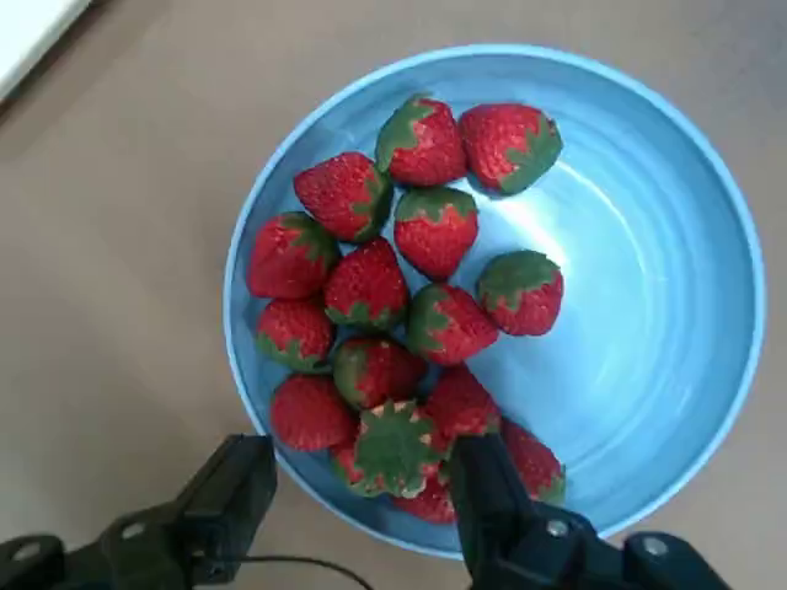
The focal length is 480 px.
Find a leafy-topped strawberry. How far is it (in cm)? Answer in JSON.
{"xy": [419, 150], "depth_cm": 15.8}
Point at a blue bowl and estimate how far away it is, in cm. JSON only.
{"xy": [635, 386], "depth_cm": 19.5}
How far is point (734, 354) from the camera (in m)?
0.17
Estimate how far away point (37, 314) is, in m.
0.22
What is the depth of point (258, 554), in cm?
24.0
